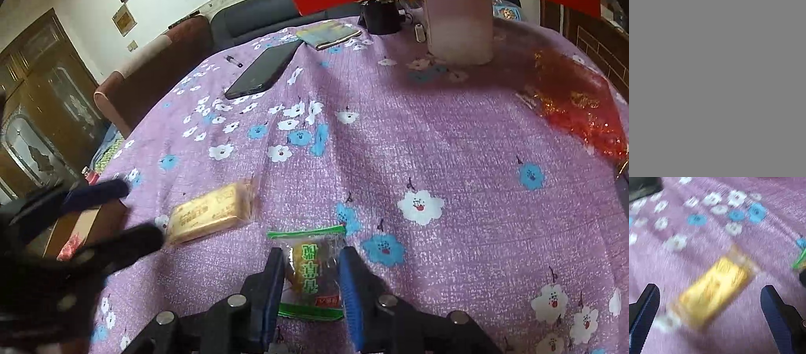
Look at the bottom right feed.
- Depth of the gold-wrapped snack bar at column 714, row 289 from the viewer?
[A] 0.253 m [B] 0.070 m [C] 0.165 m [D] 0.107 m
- [C]
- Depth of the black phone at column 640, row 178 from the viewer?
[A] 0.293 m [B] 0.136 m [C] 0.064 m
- [A]
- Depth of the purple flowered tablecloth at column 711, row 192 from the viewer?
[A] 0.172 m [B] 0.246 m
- [B]
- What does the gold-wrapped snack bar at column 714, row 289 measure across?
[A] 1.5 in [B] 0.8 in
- [A]
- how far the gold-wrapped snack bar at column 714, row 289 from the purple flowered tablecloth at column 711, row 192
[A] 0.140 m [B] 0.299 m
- [A]
